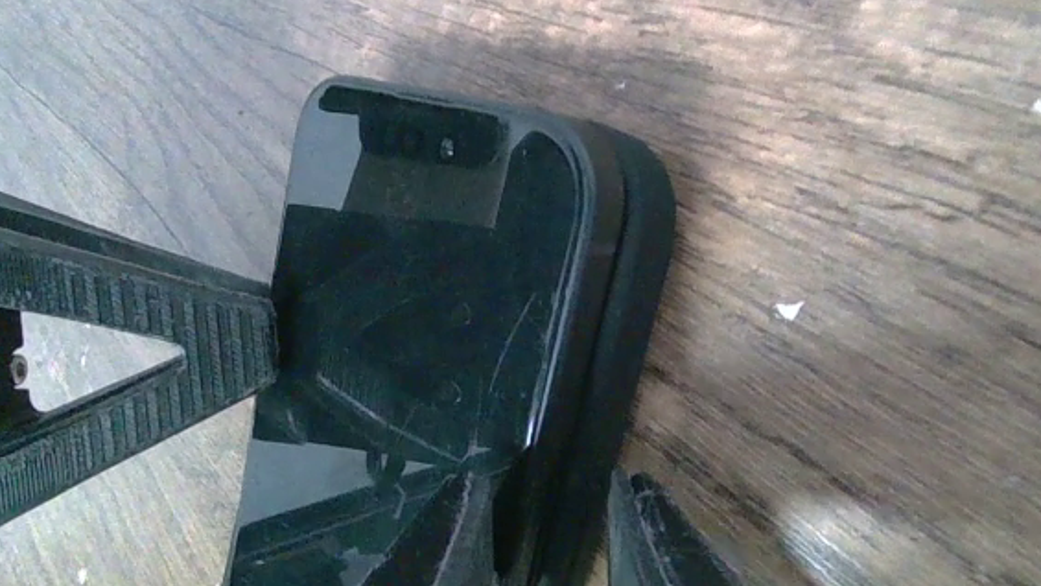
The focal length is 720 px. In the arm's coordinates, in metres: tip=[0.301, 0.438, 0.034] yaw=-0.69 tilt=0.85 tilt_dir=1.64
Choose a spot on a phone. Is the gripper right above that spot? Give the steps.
Phone: at (474, 253)
Going straight down, the gripper lands at: (549, 517)
Gap right in the image ≈ -0.011 m
Gap up in the image ≈ 0.035 m
Image right, in the arm's axes = (cos(yaw), sin(yaw)) = (cos(-0.69), sin(-0.69)) = (0.771, -0.637)
Image up, in the arm's axes = (-sin(yaw), cos(yaw)) = (0.637, 0.771)
Move = gap right × image right + gap up × image up = -0.011 × (0.771, -0.637) + 0.035 × (0.637, 0.771) = (0.014, 0.034) m
Goal = tip + move = (0.301, 0.438) + (0.014, 0.034) = (0.315, 0.472) m
Distance to move = √(0.014² + 0.034²) = 0.037 m
Lined up (within 0.02 m)? 0.037 ≥ 0.02, so no
